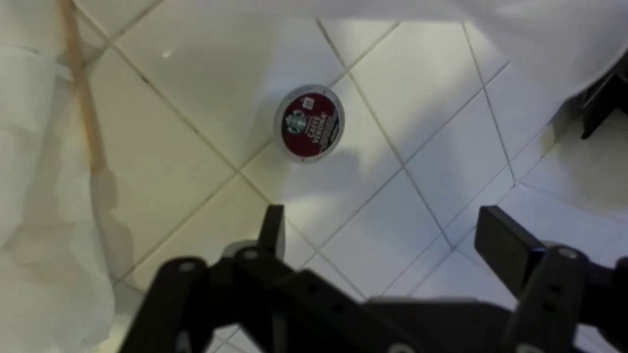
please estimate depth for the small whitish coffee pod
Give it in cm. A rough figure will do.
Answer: 22 cm
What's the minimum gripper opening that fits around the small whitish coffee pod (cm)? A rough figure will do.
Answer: 5 cm
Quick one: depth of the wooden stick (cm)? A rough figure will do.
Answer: 20 cm
